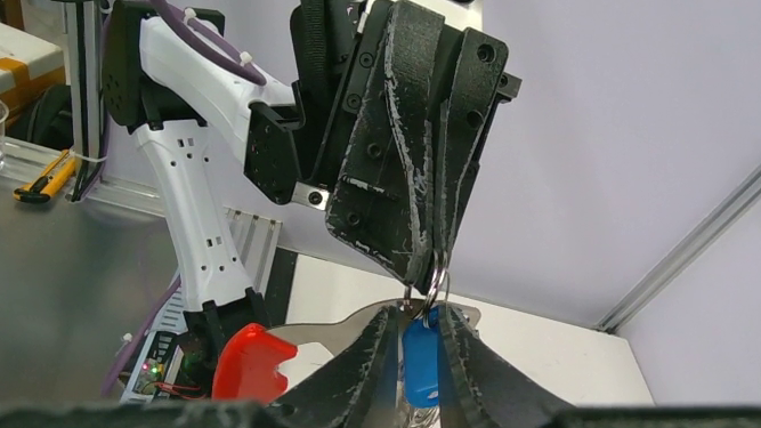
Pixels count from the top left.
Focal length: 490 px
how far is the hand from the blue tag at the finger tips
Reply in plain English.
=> The blue tag is 0.7 centimeters away.
